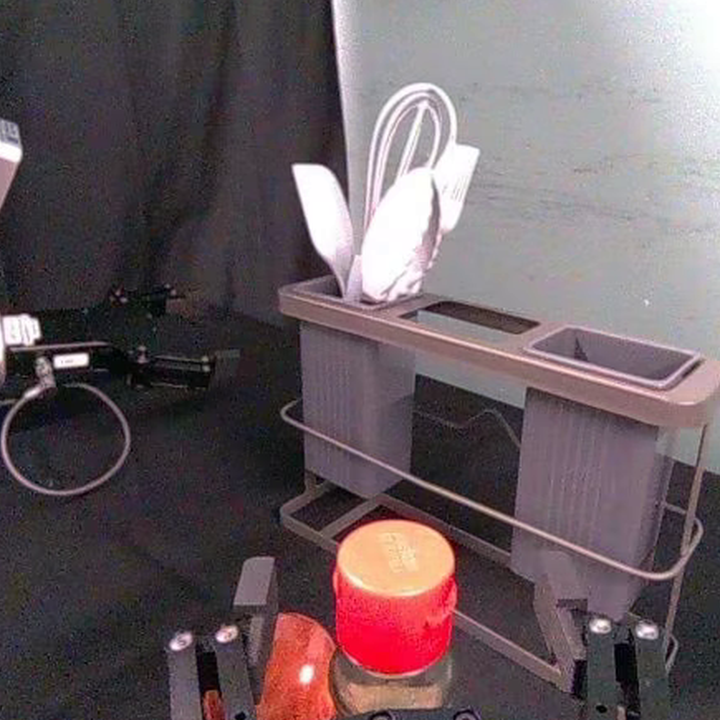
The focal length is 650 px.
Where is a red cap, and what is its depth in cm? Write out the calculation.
Position in the image: (393, 578)
Edge pixels: (390, 522), (400, 672)
Apparent size = √((400 - 390)² + (672 - 522)²) = 150 px
Actual size ≈ 3.6 cm
Distance from the camera = focal length · actual size / apparent size = 650 · 3.6 / 150 = 15.6 cm
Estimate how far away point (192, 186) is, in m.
1.027
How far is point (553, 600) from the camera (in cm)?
14.3
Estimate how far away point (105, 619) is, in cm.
35.6
